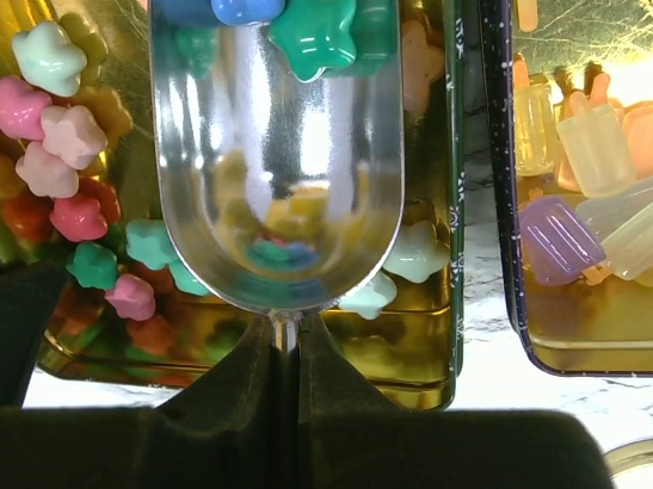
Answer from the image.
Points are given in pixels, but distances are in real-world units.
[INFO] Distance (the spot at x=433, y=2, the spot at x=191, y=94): 2.7 in
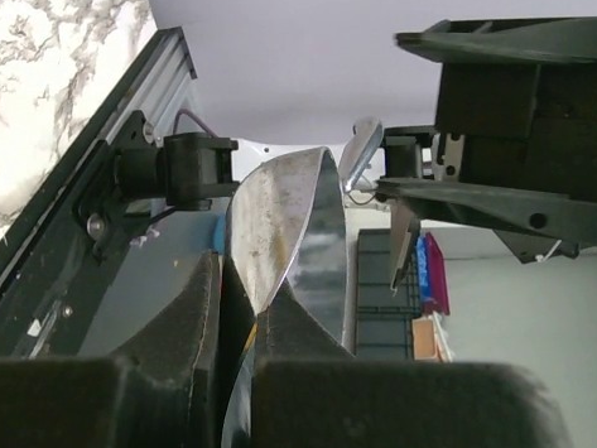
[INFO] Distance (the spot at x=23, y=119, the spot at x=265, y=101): 19.4 in
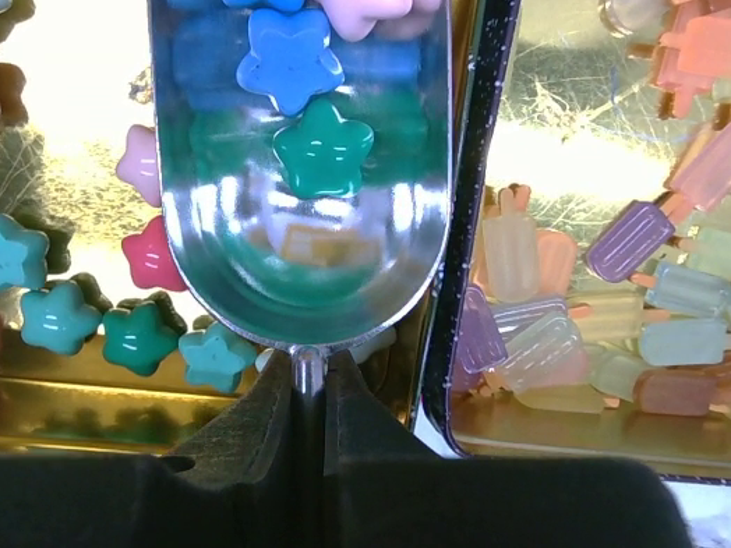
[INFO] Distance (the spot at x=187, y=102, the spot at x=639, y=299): 6.0 in
